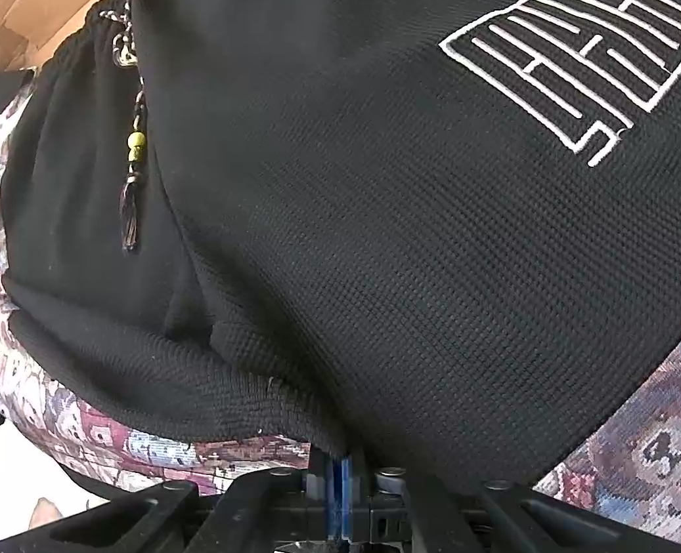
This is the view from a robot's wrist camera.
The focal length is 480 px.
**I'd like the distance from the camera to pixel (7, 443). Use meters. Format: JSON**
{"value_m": 0.33}

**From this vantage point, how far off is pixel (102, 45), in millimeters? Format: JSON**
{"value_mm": 315}

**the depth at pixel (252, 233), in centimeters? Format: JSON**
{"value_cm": 19}

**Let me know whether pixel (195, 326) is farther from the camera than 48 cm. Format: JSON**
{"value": false}

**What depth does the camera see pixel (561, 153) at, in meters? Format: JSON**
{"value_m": 0.15}

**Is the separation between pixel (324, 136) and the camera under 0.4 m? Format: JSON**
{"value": true}

